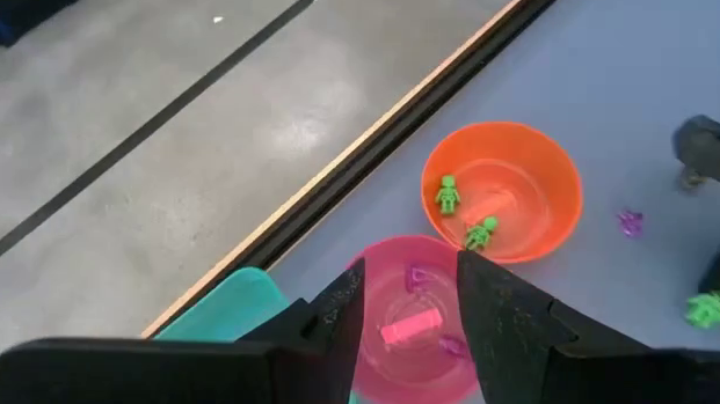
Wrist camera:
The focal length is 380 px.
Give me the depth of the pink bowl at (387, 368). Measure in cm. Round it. 28 cm.
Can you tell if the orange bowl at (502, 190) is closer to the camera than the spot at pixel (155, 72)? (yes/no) Yes.
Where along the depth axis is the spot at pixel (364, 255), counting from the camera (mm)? 280 mm.
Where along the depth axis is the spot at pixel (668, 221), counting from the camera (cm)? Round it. 29 cm.
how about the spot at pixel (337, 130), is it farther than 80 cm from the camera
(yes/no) Yes.
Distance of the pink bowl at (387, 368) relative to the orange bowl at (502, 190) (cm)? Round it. 18 cm.
